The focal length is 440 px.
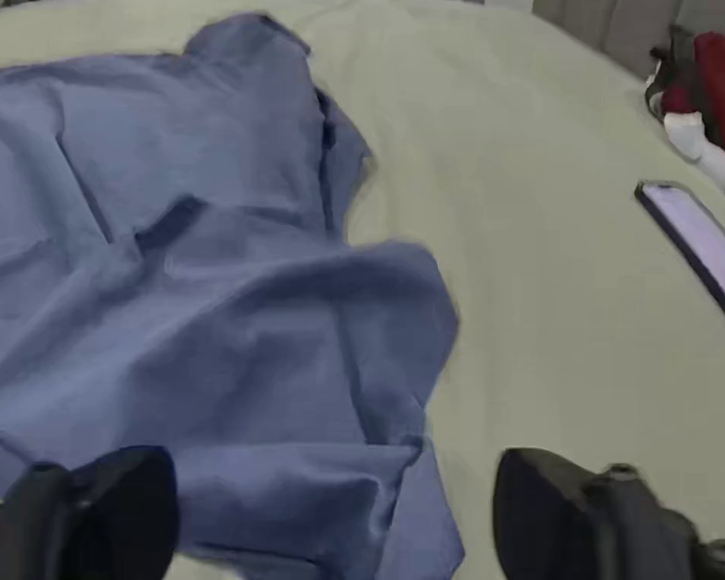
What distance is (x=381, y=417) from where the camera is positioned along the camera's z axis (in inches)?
6.44

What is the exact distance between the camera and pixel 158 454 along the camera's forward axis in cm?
9.5

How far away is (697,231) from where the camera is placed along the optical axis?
0.298 meters

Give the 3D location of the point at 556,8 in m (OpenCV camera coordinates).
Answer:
(0.466, -0.643, 0.813)

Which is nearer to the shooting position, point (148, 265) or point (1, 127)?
point (148, 265)

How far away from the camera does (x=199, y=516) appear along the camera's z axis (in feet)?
0.381

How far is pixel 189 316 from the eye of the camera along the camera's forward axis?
0.145 m

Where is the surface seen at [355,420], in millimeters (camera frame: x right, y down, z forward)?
(-2, 48, 158)

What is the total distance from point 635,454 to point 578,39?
0.925 meters

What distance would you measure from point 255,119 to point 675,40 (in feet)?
1.864

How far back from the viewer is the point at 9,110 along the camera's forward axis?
0.281 meters

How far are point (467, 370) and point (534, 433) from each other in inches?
1.63

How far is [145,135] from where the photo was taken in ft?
0.910

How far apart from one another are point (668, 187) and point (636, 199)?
58 millimetres

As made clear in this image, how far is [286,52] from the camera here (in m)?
0.352

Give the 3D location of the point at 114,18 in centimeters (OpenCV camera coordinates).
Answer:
(-40.5, -43.9, 54.2)

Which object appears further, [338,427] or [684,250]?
[684,250]

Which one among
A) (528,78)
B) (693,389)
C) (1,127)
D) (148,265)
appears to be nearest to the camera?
(148,265)

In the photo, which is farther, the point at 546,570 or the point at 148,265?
the point at 148,265

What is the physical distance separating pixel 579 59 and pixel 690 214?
0.475 m

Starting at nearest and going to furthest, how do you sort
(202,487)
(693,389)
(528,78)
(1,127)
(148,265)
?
(202,487) < (148,265) < (693,389) < (1,127) < (528,78)

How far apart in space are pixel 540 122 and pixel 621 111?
19.0cm

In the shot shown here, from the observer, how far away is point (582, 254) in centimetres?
26.3
